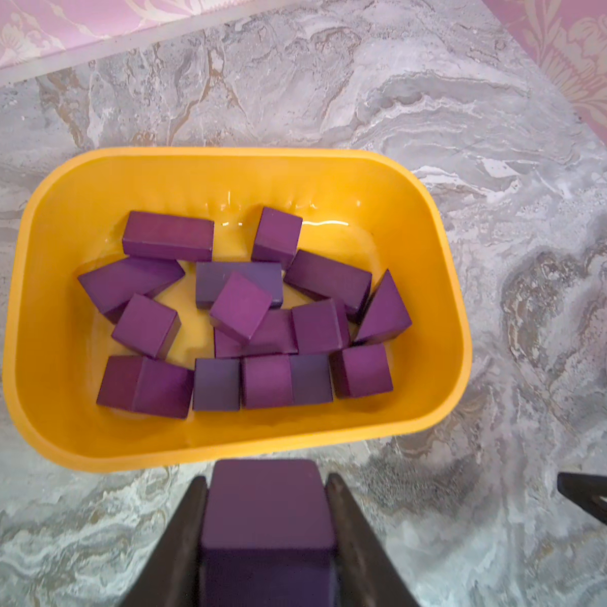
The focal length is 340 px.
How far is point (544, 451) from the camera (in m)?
0.25
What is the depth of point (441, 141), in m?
0.33
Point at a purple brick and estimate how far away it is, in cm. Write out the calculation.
Location: (165, 236)
Edges: (123, 232), (212, 241)
Apparent span = √((212 − 123)² + (241 − 232)²) = 89 px
True span ≈ 5.9 cm
Distance from the camera = focal length × true span / apparent span = 340 × 5.9 / 89 = 22.5 cm
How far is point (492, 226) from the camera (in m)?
0.31
